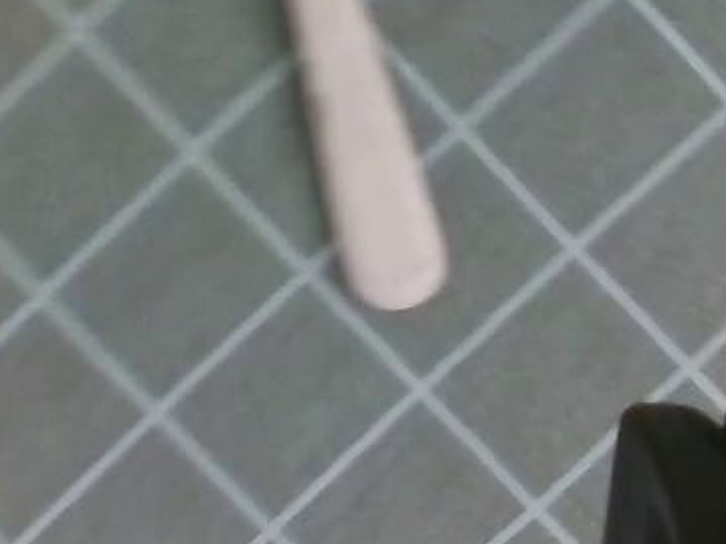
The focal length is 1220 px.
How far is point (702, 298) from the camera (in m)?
0.292
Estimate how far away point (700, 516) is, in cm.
8.9
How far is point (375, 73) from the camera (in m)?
0.286
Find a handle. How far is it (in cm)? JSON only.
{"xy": [377, 189], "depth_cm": 28.7}
